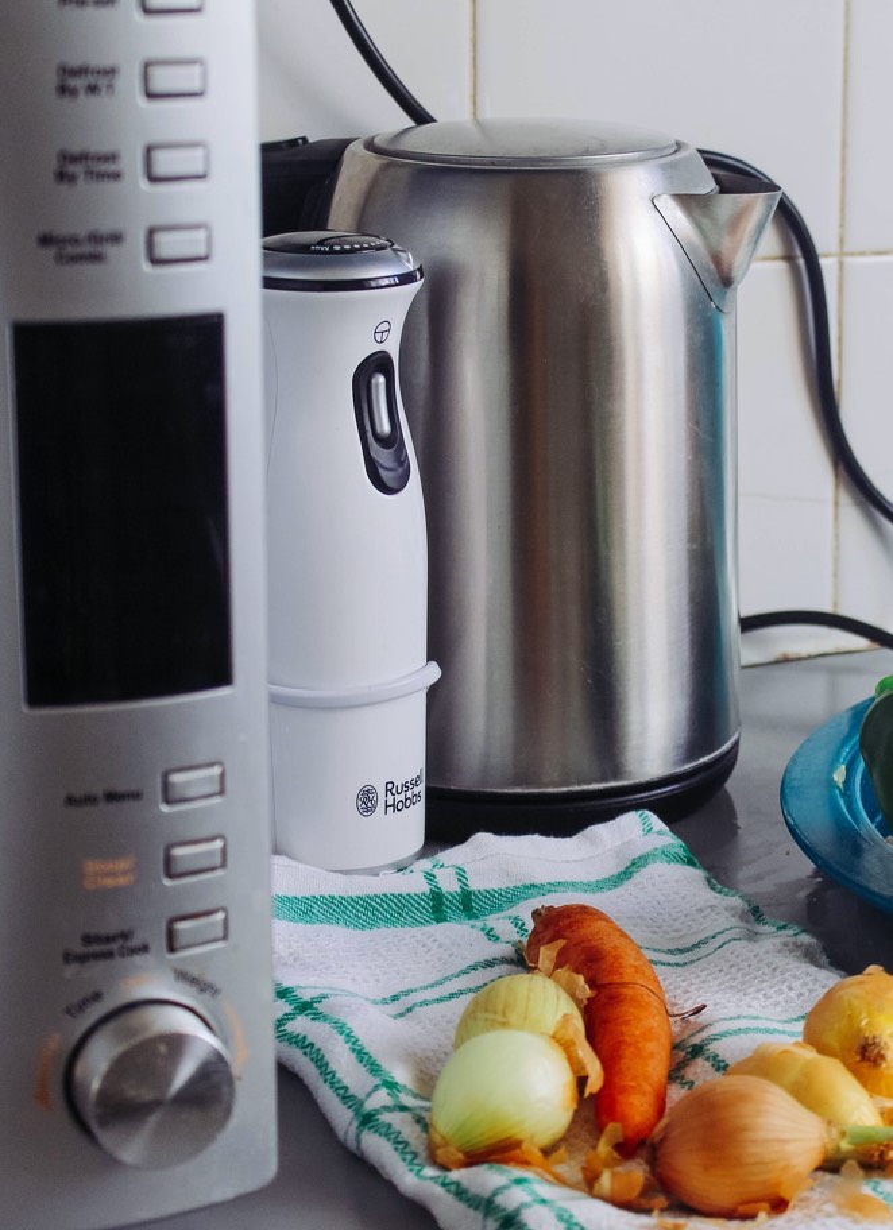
[request] Of the two, the yellow onion near (501, 1098) and the surface at (363, 884), which is closest to the camera? Return JSON.
[reply] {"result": "yellow onion near (501, 1098)"}
[request] Identify the one closer to the camera: the kettle lid near (522, 143) or the silver control dial. Return JSON.
[reply] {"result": "silver control dial"}
[request] camera to the white appliance body near (346, 556) distance pls
In millimetres, please. Return JSON.
[reply] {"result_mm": 819}
[request] i need the depth for the surface at (800, 144)
In millimetres, please. Return JSON.
[reply] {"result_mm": 1079}
[request] If you measured from the camera, how much farther would the stainless steel kettle near (572, 455) be than the carrot near (613, 1013)? In millimetres, please. Return JSON.
[reply] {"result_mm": 119}
[request] how far is it the silver control dial near (153, 1085) to the white appliance body near (346, 556)
In millimetres, please. Return JSON.
[reply] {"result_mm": 257}
[request] I'm wondering how far the yellow onion near (501, 1098) is from the kettle lid near (522, 143). In millimetres, please. Return JSON.
[reply] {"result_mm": 357}
[request] What depth would a depth sensor at the camera report for the surface at (18, 283)? In millimetres, please. Return JSON.
[reply] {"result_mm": 569}
